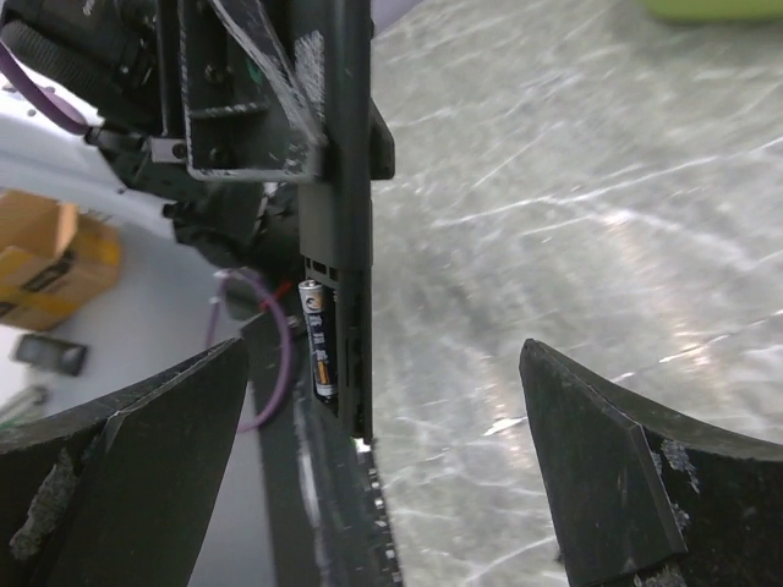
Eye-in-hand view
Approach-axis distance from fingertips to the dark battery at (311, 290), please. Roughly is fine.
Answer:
Around 0.02 meters forward.
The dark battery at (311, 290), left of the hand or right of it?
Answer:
Left for the dark battery at (311, 290).
